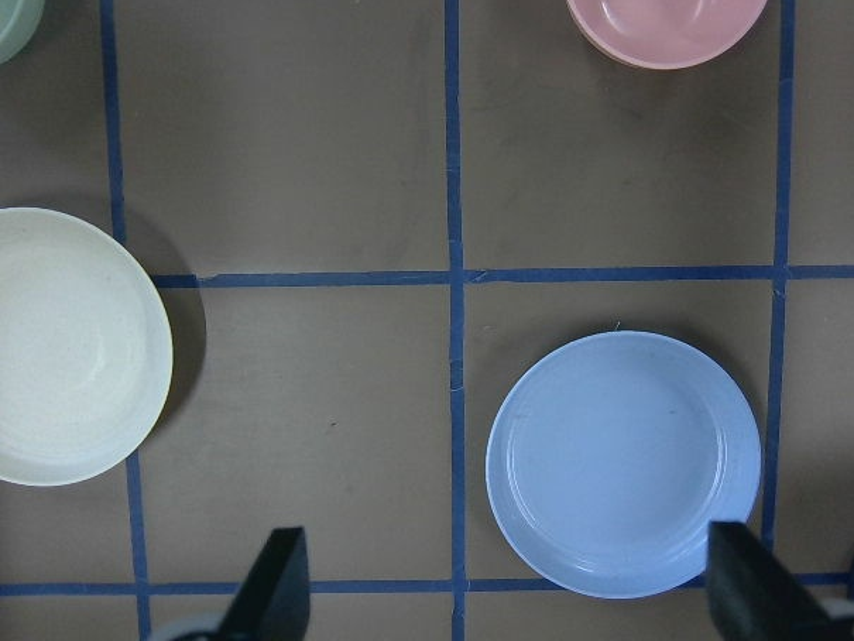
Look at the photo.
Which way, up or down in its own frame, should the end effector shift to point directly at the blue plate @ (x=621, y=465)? Down
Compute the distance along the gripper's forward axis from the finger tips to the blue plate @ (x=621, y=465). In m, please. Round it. 0.33 m
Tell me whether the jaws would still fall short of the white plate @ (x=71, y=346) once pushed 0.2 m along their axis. Yes
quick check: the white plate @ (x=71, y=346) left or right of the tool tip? Left
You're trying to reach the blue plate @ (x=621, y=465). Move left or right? Right
